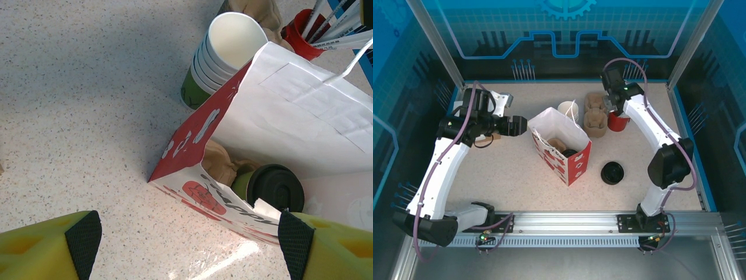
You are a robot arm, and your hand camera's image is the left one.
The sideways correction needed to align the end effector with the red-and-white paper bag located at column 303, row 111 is 11.8 cm right.
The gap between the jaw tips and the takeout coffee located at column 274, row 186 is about 24.2 cm.
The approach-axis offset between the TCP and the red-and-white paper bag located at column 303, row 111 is 15.8 cm.
